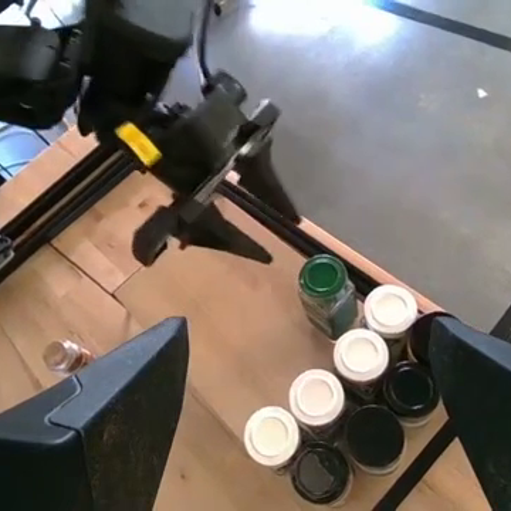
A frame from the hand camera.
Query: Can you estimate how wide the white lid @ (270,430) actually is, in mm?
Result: 44 mm
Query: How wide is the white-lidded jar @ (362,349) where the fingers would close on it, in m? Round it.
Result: 0.04 m
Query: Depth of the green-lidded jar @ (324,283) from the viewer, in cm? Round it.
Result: 42 cm
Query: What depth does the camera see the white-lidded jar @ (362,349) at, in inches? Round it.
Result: 15 in
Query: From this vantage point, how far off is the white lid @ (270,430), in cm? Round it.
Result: 37 cm
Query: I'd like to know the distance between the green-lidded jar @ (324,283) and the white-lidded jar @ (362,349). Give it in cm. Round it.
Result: 7 cm
